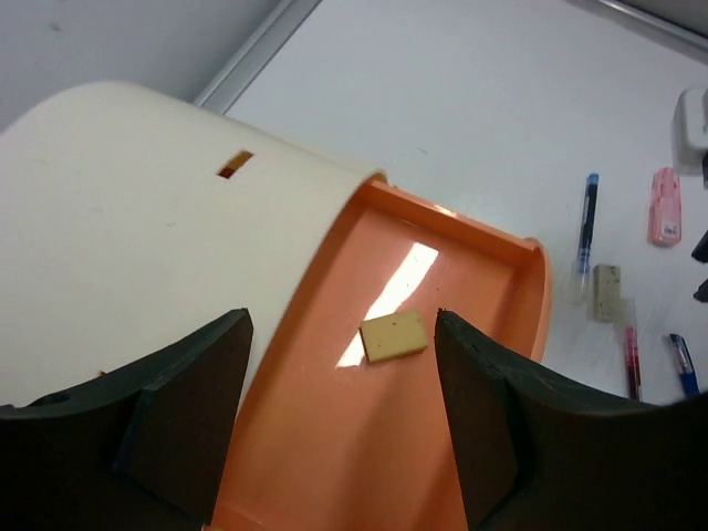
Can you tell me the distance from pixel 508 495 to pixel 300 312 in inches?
6.72

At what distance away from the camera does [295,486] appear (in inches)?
8.47

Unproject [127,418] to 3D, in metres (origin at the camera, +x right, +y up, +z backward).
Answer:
(-0.039, -0.026, -0.073)

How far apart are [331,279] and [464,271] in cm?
7.5

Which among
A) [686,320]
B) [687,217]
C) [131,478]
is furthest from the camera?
[687,217]

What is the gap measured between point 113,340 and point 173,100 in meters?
0.146

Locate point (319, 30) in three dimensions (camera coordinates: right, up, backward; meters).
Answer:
(-0.047, 0.284, -0.518)

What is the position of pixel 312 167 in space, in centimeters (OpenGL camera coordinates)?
(-2.2, 4.8, -21.0)

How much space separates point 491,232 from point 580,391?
0.154 m

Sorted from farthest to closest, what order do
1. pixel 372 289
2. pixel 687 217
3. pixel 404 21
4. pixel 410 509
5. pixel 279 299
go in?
pixel 404 21, pixel 687 217, pixel 372 289, pixel 410 509, pixel 279 299

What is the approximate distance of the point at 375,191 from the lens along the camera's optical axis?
23.7 centimetres

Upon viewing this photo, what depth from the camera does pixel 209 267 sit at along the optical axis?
0.172 meters

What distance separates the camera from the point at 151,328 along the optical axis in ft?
0.547

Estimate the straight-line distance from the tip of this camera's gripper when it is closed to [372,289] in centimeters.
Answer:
9.6

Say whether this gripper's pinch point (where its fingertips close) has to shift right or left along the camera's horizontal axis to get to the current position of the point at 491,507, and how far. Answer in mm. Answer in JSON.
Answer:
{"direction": "right", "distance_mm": 34}

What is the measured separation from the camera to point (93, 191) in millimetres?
186

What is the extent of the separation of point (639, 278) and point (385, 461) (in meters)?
0.348

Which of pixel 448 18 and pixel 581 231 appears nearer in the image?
pixel 581 231

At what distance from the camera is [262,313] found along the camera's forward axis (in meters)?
0.165

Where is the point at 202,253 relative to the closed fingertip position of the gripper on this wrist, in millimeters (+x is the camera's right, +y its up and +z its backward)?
(-56, 23, -25)

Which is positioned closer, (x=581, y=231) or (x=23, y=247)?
(x=23, y=247)

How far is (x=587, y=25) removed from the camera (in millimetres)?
512

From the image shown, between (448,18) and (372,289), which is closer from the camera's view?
(372,289)

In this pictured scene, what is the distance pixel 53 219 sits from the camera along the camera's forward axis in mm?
182

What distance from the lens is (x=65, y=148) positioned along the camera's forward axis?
197 mm

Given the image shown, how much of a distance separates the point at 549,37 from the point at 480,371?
546 millimetres

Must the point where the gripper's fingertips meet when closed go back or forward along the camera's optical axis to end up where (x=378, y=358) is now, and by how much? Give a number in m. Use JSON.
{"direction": "forward", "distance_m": 0.075}
